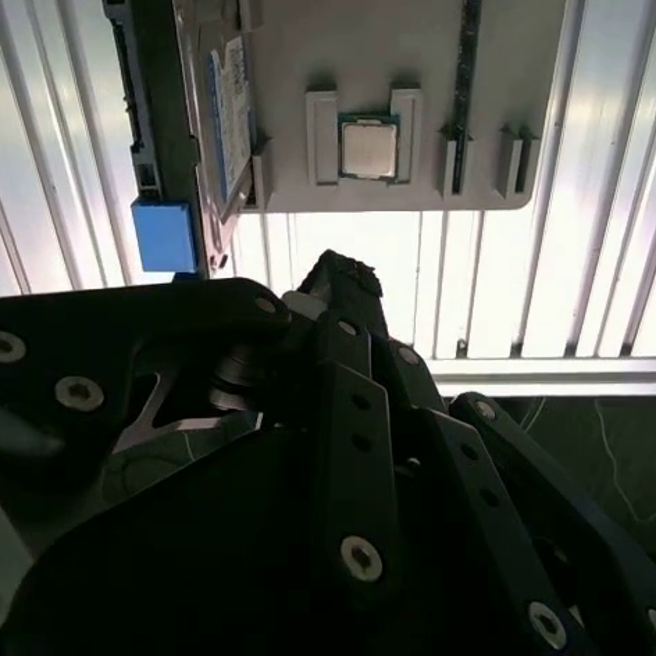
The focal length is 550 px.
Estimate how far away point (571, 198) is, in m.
0.349
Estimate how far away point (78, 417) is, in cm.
6.9
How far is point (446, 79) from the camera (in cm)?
30.7
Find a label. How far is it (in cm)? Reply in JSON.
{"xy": [231, 99], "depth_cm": 24.6}
